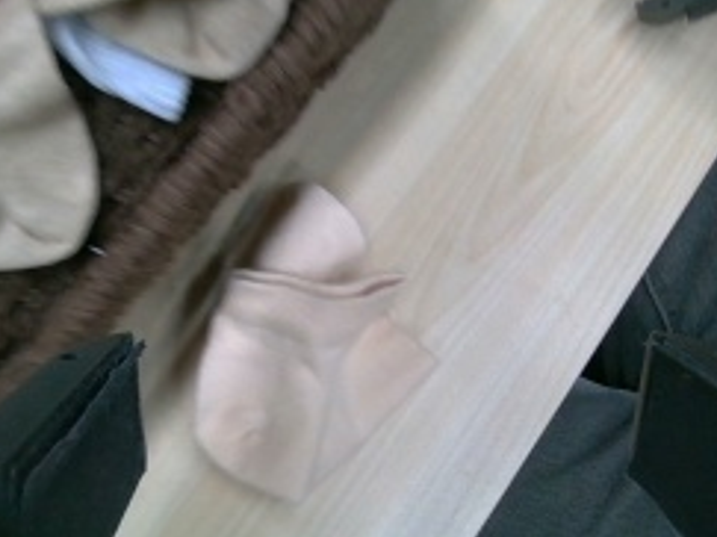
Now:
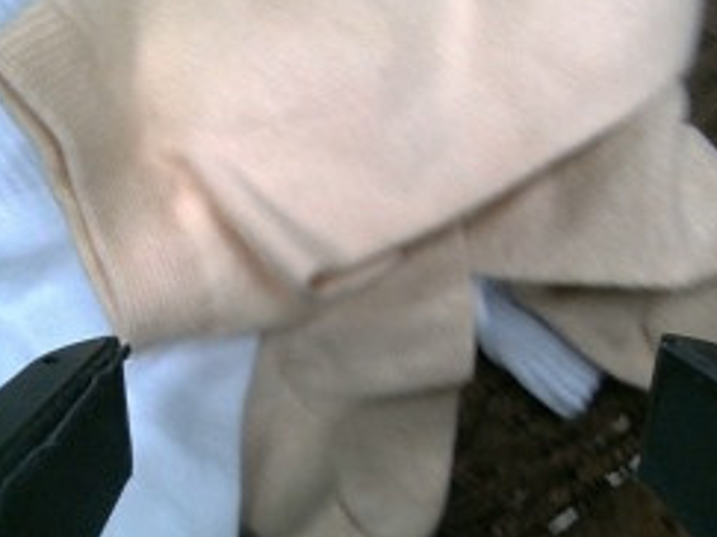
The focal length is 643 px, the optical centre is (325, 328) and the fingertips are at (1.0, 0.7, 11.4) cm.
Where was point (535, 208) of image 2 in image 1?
out of view
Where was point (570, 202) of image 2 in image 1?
out of view
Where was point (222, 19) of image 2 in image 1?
out of view
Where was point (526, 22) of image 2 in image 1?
out of view
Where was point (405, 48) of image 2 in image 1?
out of view
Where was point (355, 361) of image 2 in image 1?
out of view
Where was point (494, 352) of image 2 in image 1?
[101, 82]
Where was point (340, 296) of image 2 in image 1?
out of view
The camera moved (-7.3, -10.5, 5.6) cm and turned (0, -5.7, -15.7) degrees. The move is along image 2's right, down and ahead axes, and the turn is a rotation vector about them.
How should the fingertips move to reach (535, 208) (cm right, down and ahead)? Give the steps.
In image 1: out of view, so can't triangulate
Estimated depth ≈ 14.9 cm
Right of the camera = (x - centre x) · depth / focal length = (535 - 325) · 14.9 / 643 = 4.9 cm
Down from the camera = (y - centre y) · depth / focal length = (208 - 328) · 14.9 / 643 = -2.8 cm
From the fingertips = (right, down, depth) - fingertips = (4.9, -2.8, 14.9) - (1.0, 0.7, 11.4) = (3.9, -3.5, 3.5) cm
Between the fingers? no
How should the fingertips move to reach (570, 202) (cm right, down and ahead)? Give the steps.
In image 1: out of view, so can't triangulate
Estimated depth ≈ 14.6 cm
Right of the camera = (x - centre x) · depth / focal length = (570 - 325) · 14.6 / 643 = 5.6 cm
Down from the camera = (y - centre y) · depth / focal length = (202 - 328) · 14.6 / 643 = -2.9 cm
From the fingertips = (right, down, depth) - fingertips = (5.6, -2.9, 14.6) - (1.0, 0.7, 11.4) = (4.6, -3.6, 3.2) cm
Between the fingers? no
